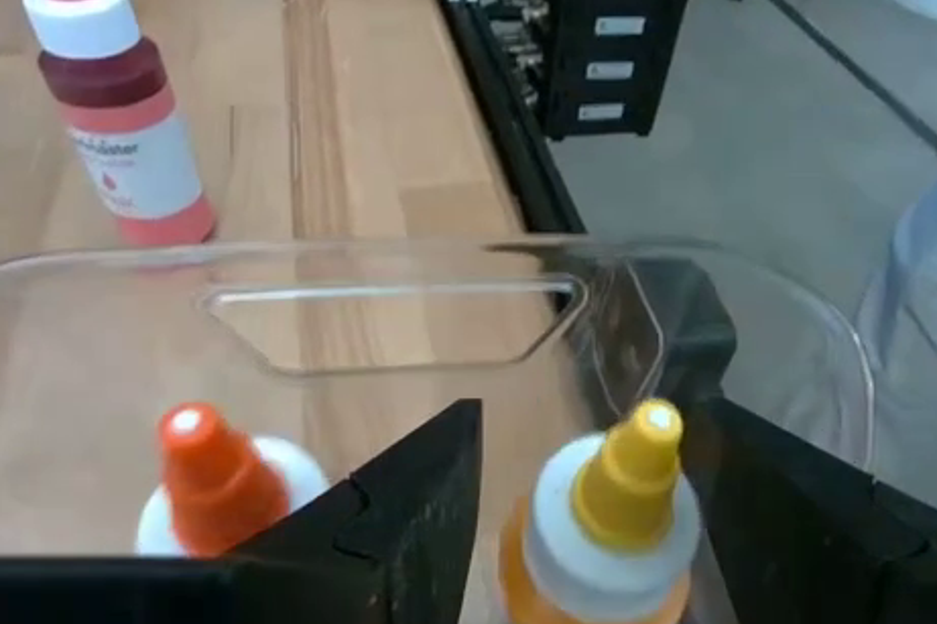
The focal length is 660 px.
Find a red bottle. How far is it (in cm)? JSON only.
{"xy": [102, 64], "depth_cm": 20.4}
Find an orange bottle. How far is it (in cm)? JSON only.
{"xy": [566, 612], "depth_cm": 9.4}
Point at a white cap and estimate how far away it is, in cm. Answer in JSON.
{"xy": [88, 27], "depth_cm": 19.6}
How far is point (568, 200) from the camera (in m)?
0.310
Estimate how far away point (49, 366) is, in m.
0.221
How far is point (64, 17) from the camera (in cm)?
19.4
